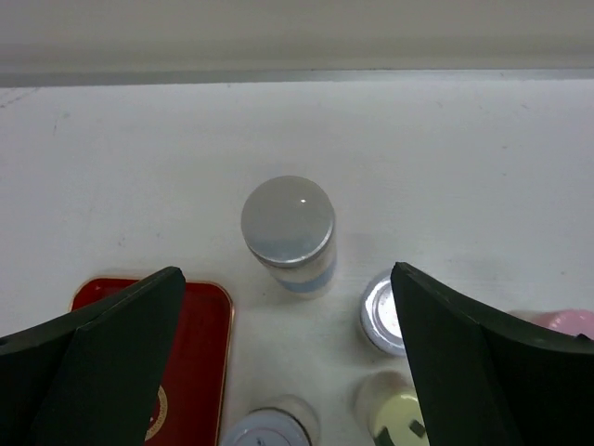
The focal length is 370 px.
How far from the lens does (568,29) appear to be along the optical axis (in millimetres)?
373

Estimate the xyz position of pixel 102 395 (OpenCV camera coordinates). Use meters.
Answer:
(-0.048, 0.042, 0.089)

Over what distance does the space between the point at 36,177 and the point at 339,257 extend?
14.94 inches

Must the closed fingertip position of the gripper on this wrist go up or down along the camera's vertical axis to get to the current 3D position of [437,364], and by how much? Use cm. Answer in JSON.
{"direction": "down", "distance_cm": 1.9}

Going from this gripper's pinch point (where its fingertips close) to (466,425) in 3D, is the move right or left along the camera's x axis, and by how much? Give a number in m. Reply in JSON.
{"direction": "right", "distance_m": 0.044}

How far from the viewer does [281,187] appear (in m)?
0.230

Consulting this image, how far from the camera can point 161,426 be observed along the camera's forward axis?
329 millimetres

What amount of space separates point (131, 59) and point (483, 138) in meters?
0.440

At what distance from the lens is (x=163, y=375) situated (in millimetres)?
343

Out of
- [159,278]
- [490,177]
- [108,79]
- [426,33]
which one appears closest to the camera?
[159,278]

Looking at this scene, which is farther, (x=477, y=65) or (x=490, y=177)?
(x=477, y=65)

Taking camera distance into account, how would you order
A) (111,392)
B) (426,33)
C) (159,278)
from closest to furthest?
(111,392) → (159,278) → (426,33)

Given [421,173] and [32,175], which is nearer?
[421,173]

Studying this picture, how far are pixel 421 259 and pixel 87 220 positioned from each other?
0.365 metres

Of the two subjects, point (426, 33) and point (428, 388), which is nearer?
point (428, 388)

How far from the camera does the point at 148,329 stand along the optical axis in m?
0.116

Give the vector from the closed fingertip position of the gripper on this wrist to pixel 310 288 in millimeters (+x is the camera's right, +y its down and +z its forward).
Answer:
(15, 31, 147)

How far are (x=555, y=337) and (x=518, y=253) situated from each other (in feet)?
1.032

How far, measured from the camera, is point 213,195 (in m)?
0.402

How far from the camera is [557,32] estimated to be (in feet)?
1.239

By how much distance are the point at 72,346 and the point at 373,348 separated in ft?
0.959

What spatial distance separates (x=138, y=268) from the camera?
15.14 inches

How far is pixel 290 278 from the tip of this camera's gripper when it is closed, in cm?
10.2

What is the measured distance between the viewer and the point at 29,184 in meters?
0.438

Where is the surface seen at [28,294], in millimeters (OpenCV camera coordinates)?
(-292, 73, 390)

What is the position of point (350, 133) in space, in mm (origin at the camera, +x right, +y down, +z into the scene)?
(58, -104, 409)

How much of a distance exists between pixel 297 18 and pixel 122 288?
0.340m
